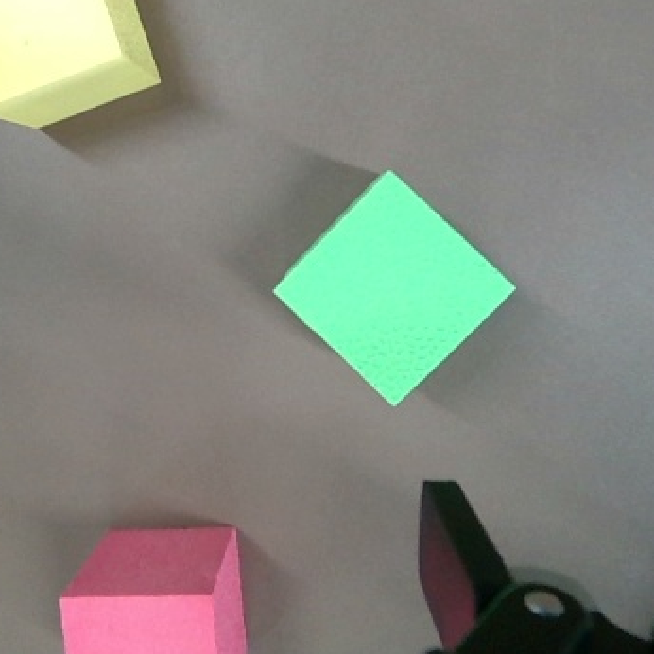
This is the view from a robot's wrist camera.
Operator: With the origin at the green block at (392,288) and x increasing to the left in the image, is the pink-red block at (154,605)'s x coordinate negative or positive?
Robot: Positive
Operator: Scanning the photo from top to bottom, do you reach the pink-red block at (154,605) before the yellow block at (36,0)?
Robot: No
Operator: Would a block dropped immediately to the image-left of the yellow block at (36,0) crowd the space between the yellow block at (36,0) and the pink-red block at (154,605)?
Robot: No
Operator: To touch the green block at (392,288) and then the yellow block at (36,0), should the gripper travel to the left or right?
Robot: Left
